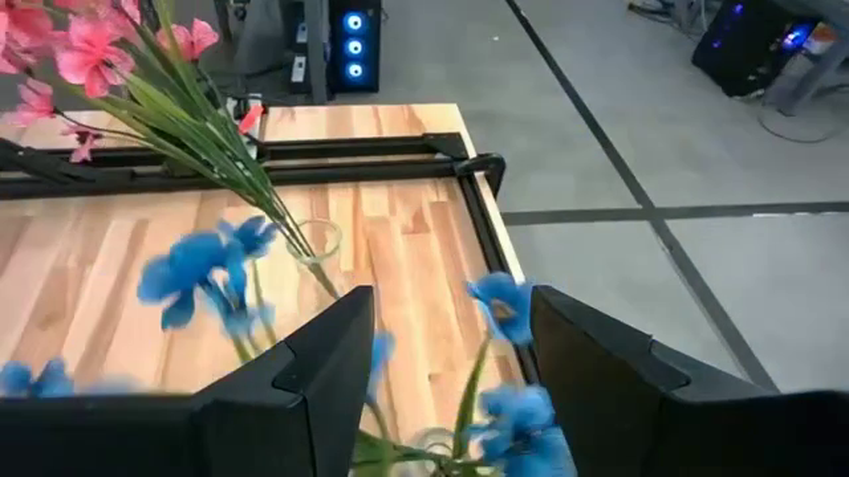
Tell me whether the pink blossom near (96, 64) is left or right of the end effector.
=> Left
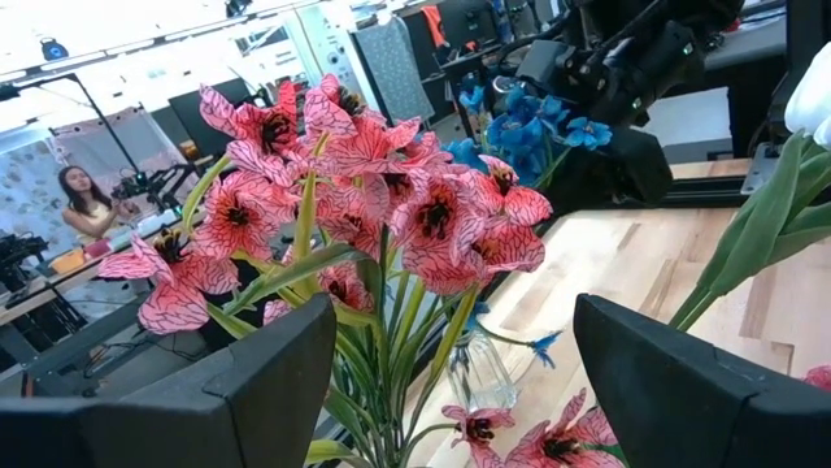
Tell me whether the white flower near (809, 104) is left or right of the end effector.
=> Right
